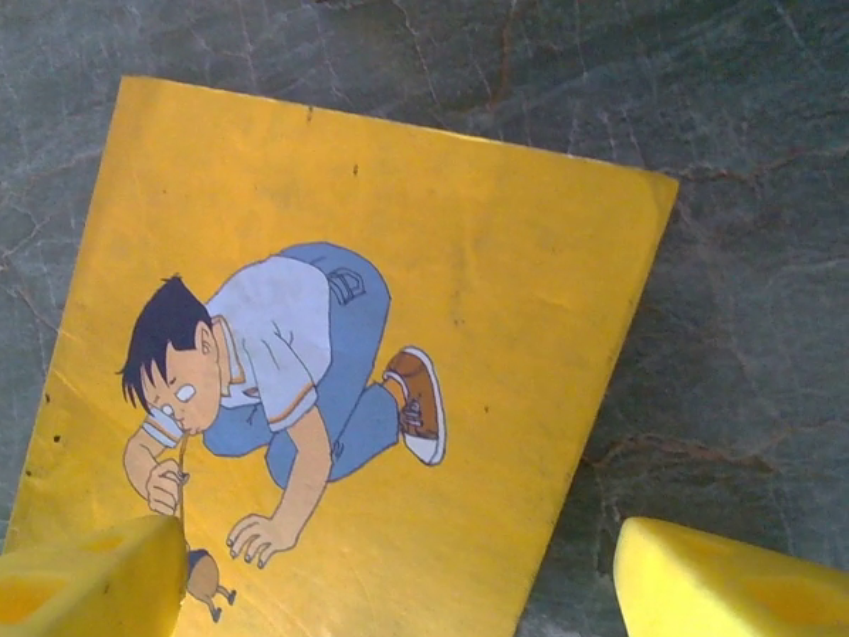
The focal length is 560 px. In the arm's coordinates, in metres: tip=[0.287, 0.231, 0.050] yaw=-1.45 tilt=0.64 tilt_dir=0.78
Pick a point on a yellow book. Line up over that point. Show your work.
Yellow book: at (368, 256)
Where the gripper would land: (440, 516)
Gap right in the picture ≈ -0.015 m
Gap up in the picture ≈ 0.053 m
Picture right, in the arm's axes = (cos(yaw), sin(yaw)) = (cos(-1.45), sin(-1.45)) = (0.121, -0.993)
Picture up, in the arm's axes = (-sin(yaw), cos(yaw)) = (0.993, 0.121)
Move = gap right × picture right + gap up × picture up = -0.015 × (0.121, -0.993) + 0.053 × (0.993, 0.121) = (0.051, 0.021) m
Target = tip + move = (0.287, 0.231) + (0.051, 0.021) = (0.338, 0.252) m
Length of the move = √(0.051² + 0.021²) = 0.055 m
Lined up before moving (within 0.02 m)? 0.055 ≥ 0.02, so no
